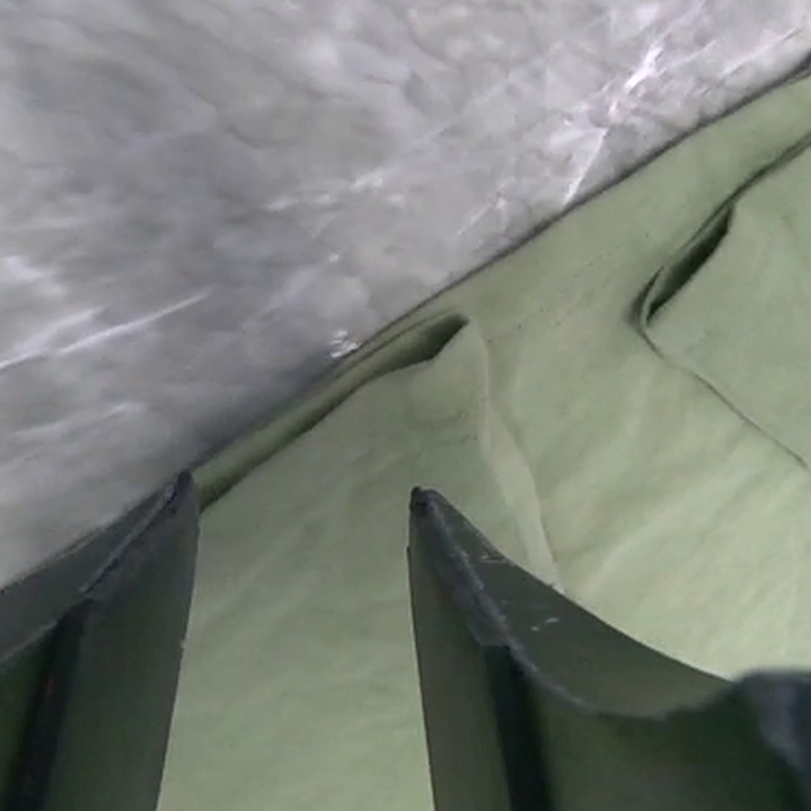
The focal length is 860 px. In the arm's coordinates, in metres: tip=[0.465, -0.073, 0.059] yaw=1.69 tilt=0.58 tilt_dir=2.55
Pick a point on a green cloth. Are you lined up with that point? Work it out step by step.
Green cloth: at (721, 405)
Spot straight below the gripper: (229, 399)
Gap right in the image ~ 0.140 m
Gap up in the image ~ -0.024 m
Image right, in the arm's axes = (cos(yaw), sin(yaw)) = (cos(1.69), sin(1.69)) = (-0.119, 0.993)
Image up, in the arm's axes = (-sin(yaw), cos(yaw)) = (-0.993, -0.119)
Move = gap right * image right + gap up * image up = 0.140 * (-0.119, 0.993) + (-0.024) * (-0.993, -0.119) = (0.007, 0.142) m
Goal = tip + move = (0.465, -0.073) + (0.007, 0.142) = (0.472, 0.069) m
Length of the move = sqrt(0.007**2 + 0.142**2) = 0.142 m
Lined up (within 0.02 m)? 0.142 >= 0.02, so no
